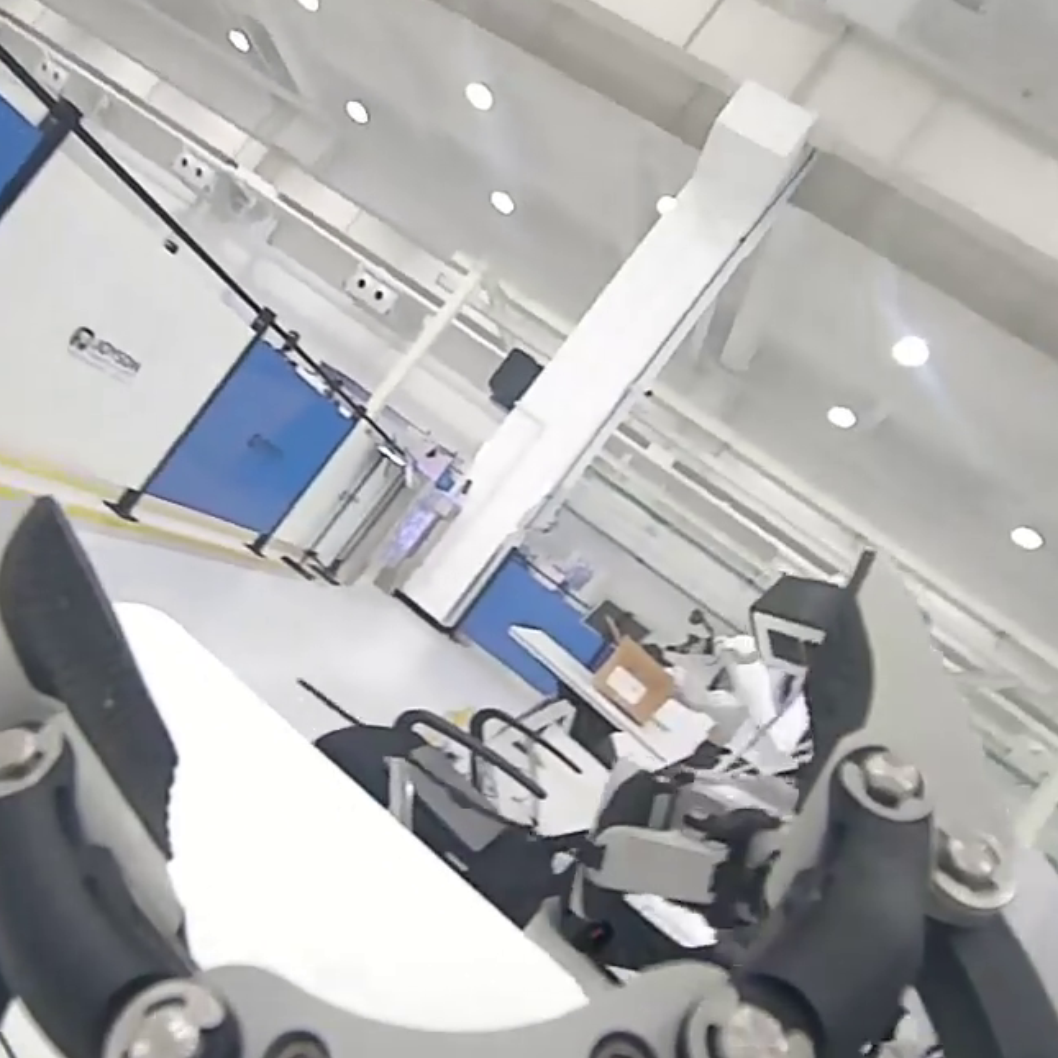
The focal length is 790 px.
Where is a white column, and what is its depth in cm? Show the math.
Position in the image: (753, 150)
Endpoints: (427, 612), (791, 104)
Size in pixels = √((791 - 427)² + (612 - 104)²) = 625 px
Real size ≈ 307.8 cm
Depth = focal length · real size / size in pixels = 790 · 307.8 / 625 = 389.1 cm
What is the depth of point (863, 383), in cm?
511.5
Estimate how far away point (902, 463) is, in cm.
553.7
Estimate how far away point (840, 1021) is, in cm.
6.3
